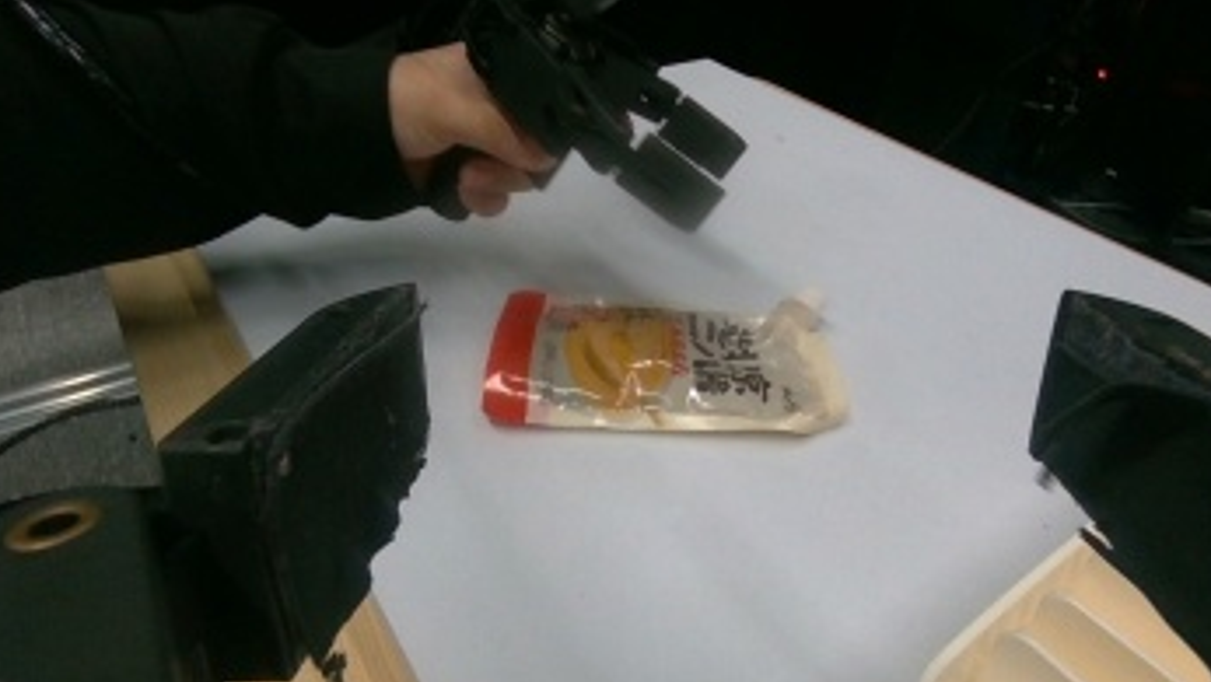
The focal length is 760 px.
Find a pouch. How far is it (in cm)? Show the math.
Pixel: (666, 365)
Edge pixels: (488, 361), (835, 365)
Size in pixels = sqrt((835 - 488)**2 + (365 - 361)**2) = 347 px
Physical size ~ 17.0 cm
Distance = focal length * physical size / size in pixels = 760 * 17.0 / 347 = 37.2 cm
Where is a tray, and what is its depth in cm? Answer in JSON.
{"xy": [1002, 662], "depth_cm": 22.3}
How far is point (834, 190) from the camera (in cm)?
54.8
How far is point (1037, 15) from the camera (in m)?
1.456
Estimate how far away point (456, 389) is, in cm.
35.1
